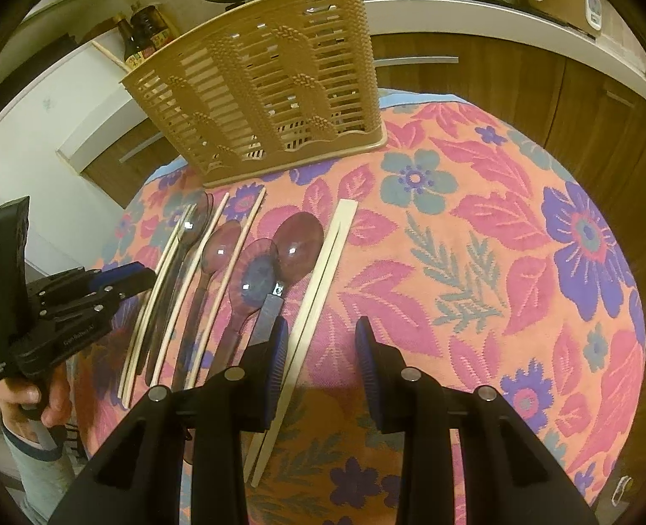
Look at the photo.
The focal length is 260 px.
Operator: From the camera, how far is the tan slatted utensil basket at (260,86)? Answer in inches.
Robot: 5.7 inches
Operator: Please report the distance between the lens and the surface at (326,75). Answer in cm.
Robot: 14.1 centimetres
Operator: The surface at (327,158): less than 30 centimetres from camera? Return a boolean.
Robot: true
